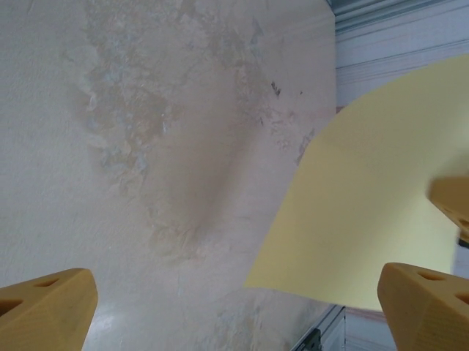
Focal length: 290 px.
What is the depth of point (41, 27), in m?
0.19
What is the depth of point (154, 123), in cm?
26.0
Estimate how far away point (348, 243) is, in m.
0.21
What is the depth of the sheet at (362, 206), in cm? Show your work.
True size ≈ 16.4 cm
Edge pixels: (343, 304), (386, 84)
Size in pixels = sqrt((386 - 343)^2 + (304 - 84)^2) = 224 px
Distance = focal length * true size / size in pixels = 290 * 16.4 / 224 = 21.2 cm
